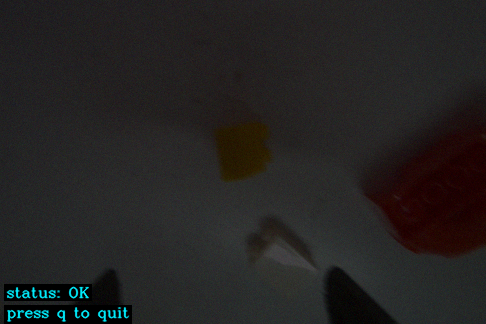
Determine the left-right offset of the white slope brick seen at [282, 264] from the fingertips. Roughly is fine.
0.05 metres right
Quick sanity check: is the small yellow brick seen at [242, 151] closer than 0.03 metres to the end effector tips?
No
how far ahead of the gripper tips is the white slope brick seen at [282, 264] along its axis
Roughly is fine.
Around 0.06 metres
